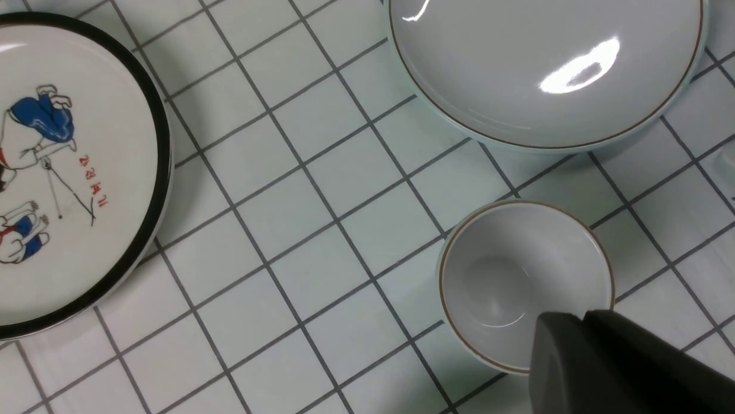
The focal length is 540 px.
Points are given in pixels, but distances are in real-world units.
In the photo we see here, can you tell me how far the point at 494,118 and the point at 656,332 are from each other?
0.15 m

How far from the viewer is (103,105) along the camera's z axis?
0.32 meters

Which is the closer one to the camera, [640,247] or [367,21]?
[640,247]

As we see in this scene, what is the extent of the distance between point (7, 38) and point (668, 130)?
389 millimetres

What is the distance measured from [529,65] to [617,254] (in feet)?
0.39

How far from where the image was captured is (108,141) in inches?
12.38

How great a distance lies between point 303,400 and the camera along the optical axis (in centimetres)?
28.9

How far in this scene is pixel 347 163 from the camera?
0.31m

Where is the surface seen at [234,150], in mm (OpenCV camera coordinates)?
(-78, -34, 318)

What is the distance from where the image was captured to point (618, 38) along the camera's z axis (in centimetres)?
31.6

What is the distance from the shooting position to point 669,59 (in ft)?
1.00

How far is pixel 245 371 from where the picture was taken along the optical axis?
293 mm

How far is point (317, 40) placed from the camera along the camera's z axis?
33.0cm

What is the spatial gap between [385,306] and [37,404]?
198 millimetres

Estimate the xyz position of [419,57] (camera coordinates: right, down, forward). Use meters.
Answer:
(0.029, -0.085, 0.308)

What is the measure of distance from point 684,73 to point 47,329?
369 millimetres

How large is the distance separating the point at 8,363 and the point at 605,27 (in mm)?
391

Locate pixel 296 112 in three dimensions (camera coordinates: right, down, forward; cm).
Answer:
(-4.3, -5.6, 32.1)

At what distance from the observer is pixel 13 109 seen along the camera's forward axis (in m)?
0.32
